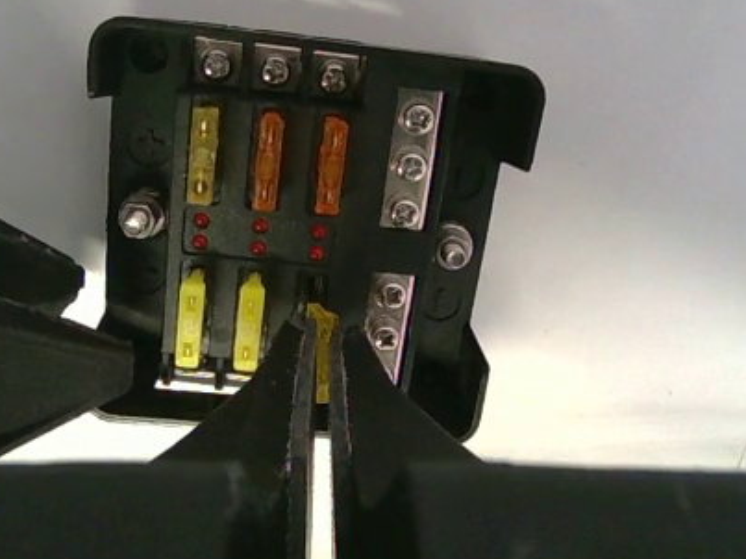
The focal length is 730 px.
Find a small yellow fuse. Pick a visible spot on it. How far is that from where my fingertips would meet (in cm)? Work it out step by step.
Where the fingertips would meet: at (308, 339), depth: about 14.9 cm
Small yellow fuse: at (206, 117), depth: about 13.9 cm
Ahead = object depth - fingertip depth = 13.9 - 14.9 = -1.0 cm
Right of the fingertips: about -1.9 cm
Down from the fingertips: about -4.3 cm
Straight-line distance = sqrt(ahead^2 + right^2 + down^2) = sqrt((-1.0)^2 + (-1.9)^2 + (-4.3)^2) = 4.8 cm
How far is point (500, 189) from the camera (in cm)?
17.7
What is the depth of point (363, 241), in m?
0.15
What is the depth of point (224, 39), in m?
0.14
